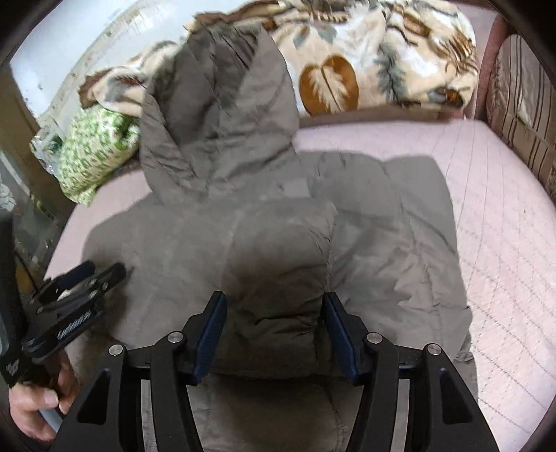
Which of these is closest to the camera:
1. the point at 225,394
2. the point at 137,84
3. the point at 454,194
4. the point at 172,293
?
the point at 225,394

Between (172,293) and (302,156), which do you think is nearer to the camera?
(172,293)

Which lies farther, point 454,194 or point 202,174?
point 202,174

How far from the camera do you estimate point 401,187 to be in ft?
0.485

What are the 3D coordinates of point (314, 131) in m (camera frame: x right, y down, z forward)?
(0.073, -0.201, 0.358)

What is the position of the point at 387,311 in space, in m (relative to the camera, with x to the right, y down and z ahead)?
(0.070, 0.044, 0.113)

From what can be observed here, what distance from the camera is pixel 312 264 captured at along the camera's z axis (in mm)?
115

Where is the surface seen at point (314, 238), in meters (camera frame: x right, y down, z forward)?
(0.022, 0.000, 0.120)

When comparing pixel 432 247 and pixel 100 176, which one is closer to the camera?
pixel 432 247

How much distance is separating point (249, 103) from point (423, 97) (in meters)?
0.299

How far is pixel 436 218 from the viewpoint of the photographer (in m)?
0.131

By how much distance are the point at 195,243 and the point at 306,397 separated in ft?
0.468

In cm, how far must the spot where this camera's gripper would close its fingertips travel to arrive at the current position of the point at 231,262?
3.6

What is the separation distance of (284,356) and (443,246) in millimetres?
133

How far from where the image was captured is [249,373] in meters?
0.108

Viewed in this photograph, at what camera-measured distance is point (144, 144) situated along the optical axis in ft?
0.931

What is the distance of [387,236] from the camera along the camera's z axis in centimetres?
13.3

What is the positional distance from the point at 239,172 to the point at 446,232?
0.771 feet

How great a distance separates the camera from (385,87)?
254mm

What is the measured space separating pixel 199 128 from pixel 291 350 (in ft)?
1.211

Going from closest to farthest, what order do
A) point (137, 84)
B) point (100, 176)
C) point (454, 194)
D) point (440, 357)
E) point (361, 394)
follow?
point (440, 357) < point (361, 394) < point (454, 194) < point (137, 84) < point (100, 176)

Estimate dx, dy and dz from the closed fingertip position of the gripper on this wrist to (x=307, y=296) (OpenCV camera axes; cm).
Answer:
(1.6, -0.6, -2.0)

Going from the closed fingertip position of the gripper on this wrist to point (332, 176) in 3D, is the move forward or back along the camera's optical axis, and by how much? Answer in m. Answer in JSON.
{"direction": "forward", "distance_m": 0.066}

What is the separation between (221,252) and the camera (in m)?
0.147

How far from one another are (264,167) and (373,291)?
0.654ft

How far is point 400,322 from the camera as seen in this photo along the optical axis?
107mm

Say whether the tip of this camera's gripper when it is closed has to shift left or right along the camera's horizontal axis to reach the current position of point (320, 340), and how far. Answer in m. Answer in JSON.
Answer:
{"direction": "right", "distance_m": 0.024}
